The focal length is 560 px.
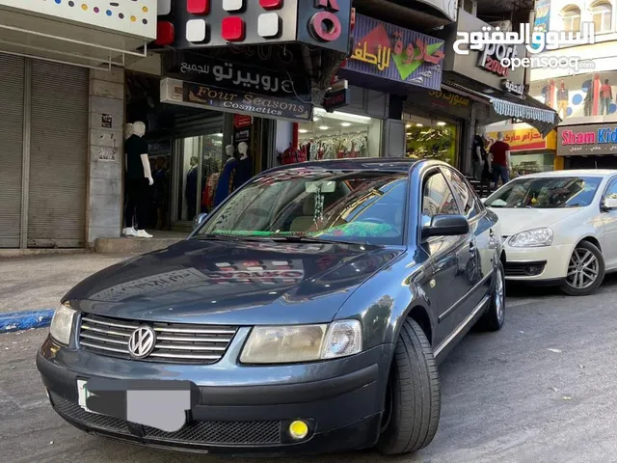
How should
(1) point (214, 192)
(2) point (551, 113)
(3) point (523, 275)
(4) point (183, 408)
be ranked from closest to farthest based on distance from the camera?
(4) point (183, 408), (3) point (523, 275), (1) point (214, 192), (2) point (551, 113)

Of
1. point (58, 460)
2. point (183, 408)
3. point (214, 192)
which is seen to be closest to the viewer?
point (183, 408)

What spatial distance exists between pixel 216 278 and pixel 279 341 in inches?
21.2

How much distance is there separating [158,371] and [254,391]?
39 cm

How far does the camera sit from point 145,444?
2.28 m

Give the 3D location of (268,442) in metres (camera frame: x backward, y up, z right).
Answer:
(-2.19, -0.83, -0.16)

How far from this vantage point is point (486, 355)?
4434 millimetres

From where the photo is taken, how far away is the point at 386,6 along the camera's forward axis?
11367mm

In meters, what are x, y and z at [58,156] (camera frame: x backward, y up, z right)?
(-8.77, 1.18, -3.95)

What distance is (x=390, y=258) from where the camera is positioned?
2867 mm

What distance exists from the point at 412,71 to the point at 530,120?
5334mm

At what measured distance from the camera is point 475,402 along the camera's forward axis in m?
3.46

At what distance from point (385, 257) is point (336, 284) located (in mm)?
503

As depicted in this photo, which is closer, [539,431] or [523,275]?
[539,431]

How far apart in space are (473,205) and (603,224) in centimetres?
299

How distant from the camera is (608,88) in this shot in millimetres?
24469

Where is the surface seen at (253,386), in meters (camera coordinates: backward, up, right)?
(-2.13, -0.59, -0.21)

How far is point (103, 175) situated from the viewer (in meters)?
9.03

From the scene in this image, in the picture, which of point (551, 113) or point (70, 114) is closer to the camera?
point (70, 114)

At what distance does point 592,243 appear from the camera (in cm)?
673

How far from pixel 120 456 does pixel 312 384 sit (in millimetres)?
1209

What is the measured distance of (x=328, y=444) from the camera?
2252mm

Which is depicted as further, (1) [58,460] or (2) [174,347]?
(1) [58,460]
